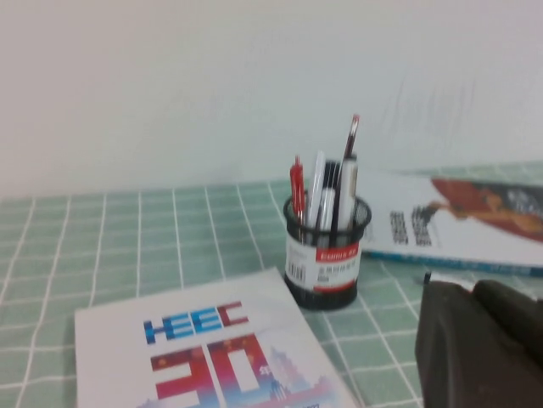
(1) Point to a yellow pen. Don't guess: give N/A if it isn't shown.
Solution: N/A
(2) Is the pen holder located at (327,256) nearer to the point the photo was taken from than point (534,90)? Return a boolean. Don't guess: give N/A if it isn't shown.
Solution: True
